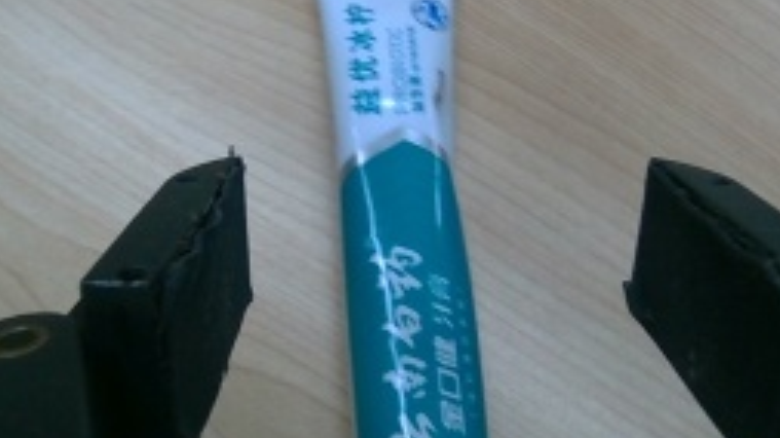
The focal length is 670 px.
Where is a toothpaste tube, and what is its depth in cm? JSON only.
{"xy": [386, 1], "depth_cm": 20.2}
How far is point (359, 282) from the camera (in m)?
0.168
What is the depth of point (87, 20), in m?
0.205
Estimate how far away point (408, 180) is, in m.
0.176
